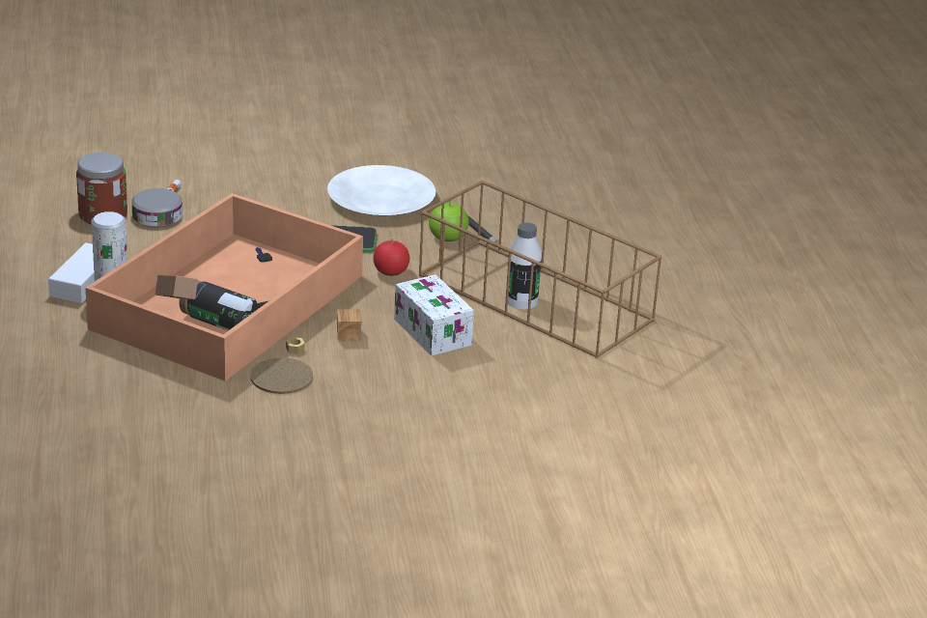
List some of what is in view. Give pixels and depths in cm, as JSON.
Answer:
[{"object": "box", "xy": [176, 287], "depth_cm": 297.5}]

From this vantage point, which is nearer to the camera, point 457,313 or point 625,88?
point 457,313

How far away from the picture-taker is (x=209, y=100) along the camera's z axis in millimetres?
3757

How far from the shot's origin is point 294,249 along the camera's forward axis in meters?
3.248

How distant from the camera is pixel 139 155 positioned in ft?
11.623

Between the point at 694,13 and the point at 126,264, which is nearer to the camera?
the point at 126,264

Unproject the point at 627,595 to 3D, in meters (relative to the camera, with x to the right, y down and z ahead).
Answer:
(0.212, 0.370, 2.536)

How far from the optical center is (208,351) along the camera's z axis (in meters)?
2.913

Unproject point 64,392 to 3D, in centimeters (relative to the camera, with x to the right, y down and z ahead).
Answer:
(-58.5, 12.2, 287.5)

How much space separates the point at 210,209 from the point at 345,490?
71.3 centimetres

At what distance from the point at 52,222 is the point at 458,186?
713mm

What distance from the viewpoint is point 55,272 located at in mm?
3103

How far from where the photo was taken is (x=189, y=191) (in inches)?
135.19

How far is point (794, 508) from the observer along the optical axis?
271.6 cm

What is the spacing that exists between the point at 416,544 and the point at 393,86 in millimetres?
1459

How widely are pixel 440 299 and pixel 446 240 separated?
0.978ft

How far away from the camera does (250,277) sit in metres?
3.182
